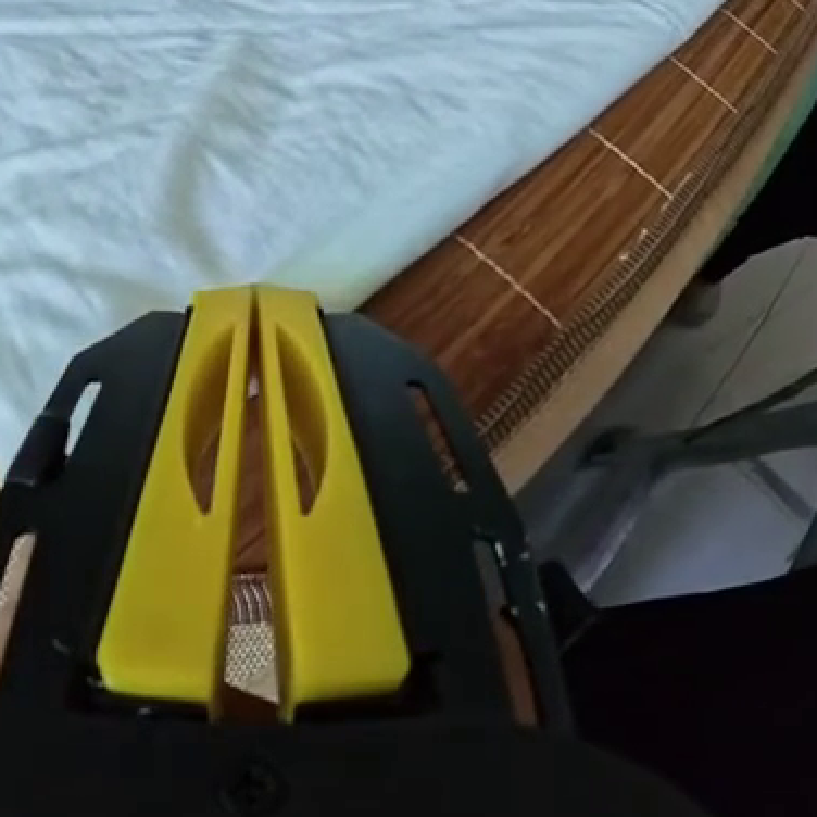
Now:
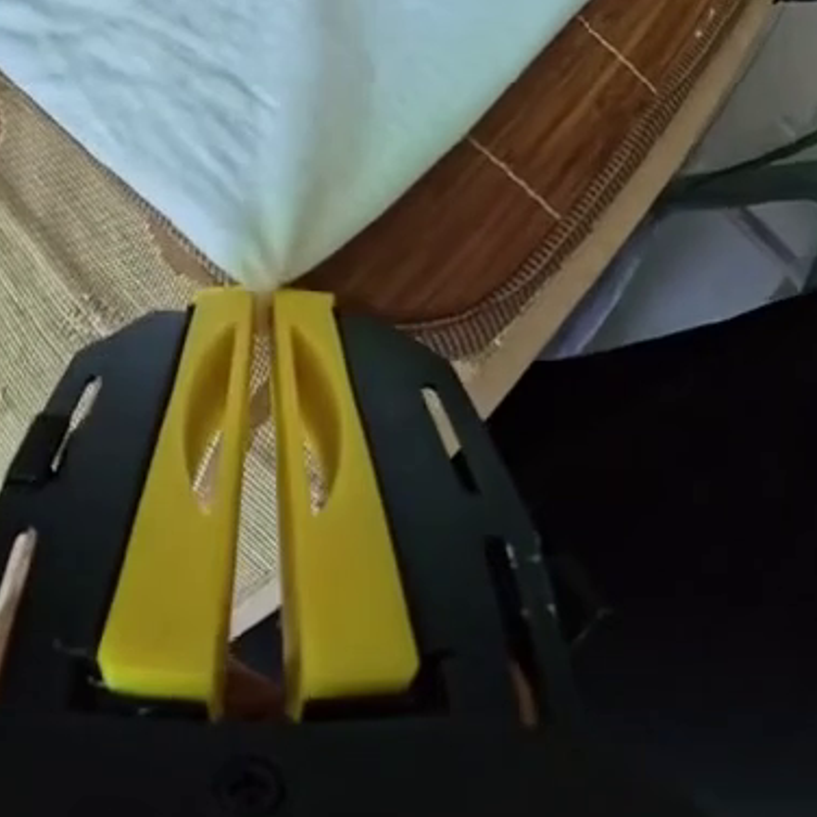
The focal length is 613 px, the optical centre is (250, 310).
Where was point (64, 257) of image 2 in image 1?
out of view
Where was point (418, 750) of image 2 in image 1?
on the gripper
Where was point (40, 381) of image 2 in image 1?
out of view
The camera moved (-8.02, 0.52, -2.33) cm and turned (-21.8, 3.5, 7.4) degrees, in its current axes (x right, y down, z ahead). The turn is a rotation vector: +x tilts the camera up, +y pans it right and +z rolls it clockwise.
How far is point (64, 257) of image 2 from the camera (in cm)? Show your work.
Match in image 1: out of view, so can't triangulate
Depth by eye ≈ 25.2 cm
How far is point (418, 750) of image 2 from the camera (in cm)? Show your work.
Match in image 1: it moves with the camera, so can't triangulate
Depth by eye ≈ 4.8 cm
